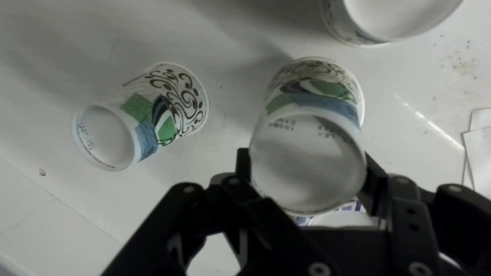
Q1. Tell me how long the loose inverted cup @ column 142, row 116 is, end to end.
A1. 12.9 cm

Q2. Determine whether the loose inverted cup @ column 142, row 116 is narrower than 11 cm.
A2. Yes

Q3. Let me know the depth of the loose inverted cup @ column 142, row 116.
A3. 22.6 cm

